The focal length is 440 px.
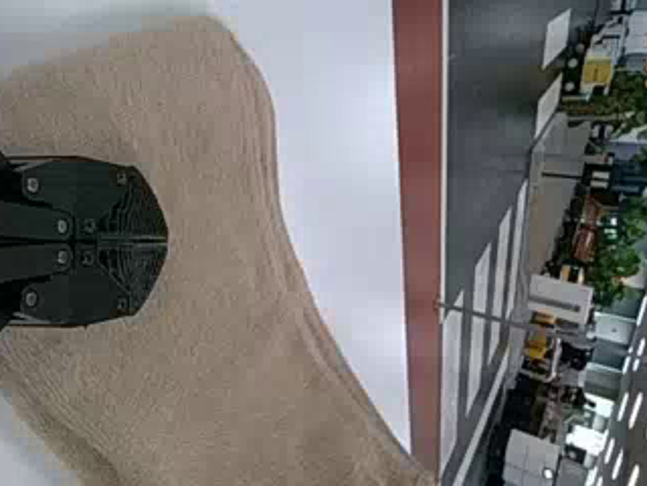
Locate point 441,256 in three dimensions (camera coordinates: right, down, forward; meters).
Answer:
(0.926, 0.103, 3.472)

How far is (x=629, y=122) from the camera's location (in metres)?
7.498

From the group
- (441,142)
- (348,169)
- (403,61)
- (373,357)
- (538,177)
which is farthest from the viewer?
(538,177)

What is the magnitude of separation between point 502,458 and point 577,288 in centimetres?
329.5

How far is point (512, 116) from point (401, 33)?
3.068m

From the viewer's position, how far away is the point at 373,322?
50.8 cm

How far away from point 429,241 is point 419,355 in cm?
93.6

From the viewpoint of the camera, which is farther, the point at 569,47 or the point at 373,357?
the point at 569,47

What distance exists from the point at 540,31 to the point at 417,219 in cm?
404.8

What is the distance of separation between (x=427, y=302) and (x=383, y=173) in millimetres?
3063

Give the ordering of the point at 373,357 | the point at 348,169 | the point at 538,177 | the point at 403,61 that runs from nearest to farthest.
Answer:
1. the point at 348,169
2. the point at 373,357
3. the point at 403,61
4. the point at 538,177

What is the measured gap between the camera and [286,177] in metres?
0.327

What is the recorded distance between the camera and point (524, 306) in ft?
25.085

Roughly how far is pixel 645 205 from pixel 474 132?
11.185m

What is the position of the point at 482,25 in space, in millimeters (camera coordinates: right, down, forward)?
(1207, -1659, 3342)

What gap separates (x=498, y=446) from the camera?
7.932m

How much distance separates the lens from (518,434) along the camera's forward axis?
25.119 ft

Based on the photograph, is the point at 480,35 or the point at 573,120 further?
the point at 573,120

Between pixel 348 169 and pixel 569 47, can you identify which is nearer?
pixel 348 169

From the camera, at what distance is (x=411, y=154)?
8.535 ft

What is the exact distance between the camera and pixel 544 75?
6.110 metres

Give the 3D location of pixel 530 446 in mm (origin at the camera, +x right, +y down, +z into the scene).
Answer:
(3545, 3486, 7557)

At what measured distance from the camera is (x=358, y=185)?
1.378ft
